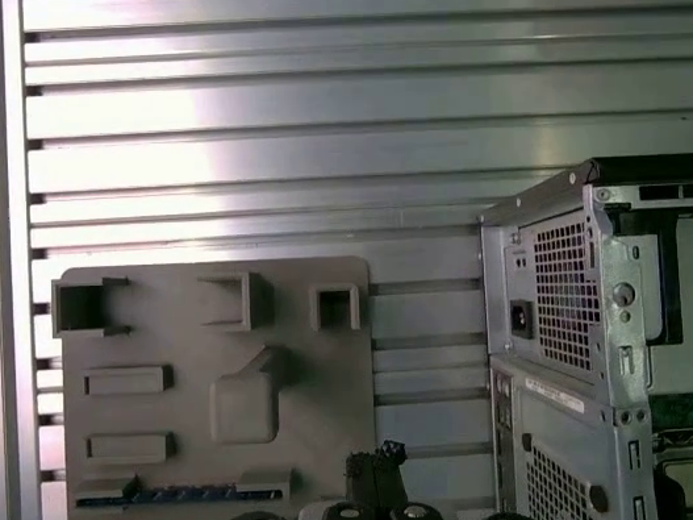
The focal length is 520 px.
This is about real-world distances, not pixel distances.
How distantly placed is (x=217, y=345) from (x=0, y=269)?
168 millimetres

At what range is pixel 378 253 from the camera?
1.242 feet

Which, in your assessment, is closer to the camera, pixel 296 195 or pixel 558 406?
pixel 558 406

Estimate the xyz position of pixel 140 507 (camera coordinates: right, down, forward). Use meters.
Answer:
(-0.144, 0.173, 0.356)

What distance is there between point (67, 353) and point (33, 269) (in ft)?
0.219

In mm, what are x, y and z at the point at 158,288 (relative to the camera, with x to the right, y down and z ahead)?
(-133, 20, 365)

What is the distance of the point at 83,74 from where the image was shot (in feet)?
1.247

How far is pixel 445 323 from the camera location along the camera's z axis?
378mm

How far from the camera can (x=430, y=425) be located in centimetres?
37.4

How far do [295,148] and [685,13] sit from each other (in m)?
0.311

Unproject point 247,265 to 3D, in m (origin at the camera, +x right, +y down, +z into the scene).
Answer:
(-0.070, 0.004, 0.370)

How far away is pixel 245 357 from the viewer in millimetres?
364

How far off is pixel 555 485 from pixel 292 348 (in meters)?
0.186

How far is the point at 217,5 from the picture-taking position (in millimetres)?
384

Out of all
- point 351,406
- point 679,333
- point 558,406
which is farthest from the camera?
point 351,406

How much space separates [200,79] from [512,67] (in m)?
0.230

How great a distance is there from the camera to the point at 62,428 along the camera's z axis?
1.192 feet

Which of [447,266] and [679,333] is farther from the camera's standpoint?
[447,266]

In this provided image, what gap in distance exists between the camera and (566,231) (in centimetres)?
27.3

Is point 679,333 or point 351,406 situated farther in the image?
point 351,406

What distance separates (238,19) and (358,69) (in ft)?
0.313

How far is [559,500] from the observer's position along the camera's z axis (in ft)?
0.857

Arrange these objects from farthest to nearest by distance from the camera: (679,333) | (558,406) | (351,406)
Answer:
(351,406) > (558,406) > (679,333)
